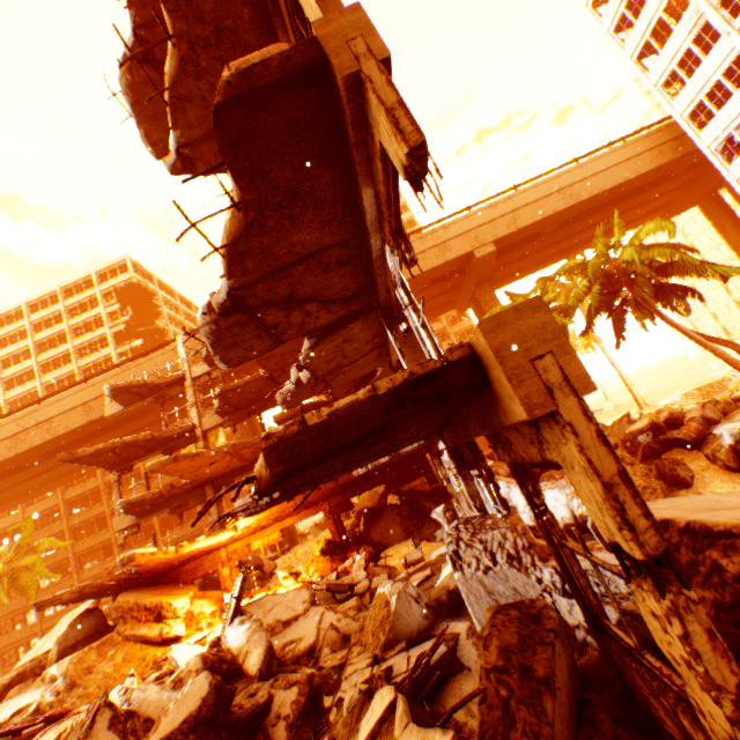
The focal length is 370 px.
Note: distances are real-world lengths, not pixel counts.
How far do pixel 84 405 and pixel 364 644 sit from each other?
3143 centimetres

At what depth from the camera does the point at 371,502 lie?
22.2m

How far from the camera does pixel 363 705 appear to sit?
3617mm

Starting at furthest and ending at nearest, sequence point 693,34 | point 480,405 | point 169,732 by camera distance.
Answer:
1. point 693,34
2. point 169,732
3. point 480,405

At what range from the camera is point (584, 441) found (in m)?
2.15

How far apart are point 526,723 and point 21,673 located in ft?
68.5

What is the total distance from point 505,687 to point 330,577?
33.1 feet

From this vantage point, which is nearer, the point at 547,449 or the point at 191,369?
the point at 547,449

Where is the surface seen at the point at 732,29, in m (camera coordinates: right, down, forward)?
(20.67, -19.41, 21.09)

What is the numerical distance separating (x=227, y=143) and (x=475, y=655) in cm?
664

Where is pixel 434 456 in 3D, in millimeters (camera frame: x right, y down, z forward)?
(2028, 2723, 11695)

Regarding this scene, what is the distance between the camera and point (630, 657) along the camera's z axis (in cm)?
287

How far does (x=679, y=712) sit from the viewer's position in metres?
2.33

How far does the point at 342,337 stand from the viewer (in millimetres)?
8539

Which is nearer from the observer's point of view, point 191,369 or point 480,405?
point 480,405

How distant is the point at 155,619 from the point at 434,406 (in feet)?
53.9

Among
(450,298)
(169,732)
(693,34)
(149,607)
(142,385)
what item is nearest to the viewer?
(169,732)

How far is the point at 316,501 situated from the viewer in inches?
623

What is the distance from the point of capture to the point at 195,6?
15.3ft

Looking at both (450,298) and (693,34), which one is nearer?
(693,34)

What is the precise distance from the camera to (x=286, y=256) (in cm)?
532

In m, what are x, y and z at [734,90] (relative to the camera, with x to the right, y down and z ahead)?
(22.00, -16.84, 22.31)

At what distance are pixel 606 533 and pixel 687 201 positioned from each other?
48267mm
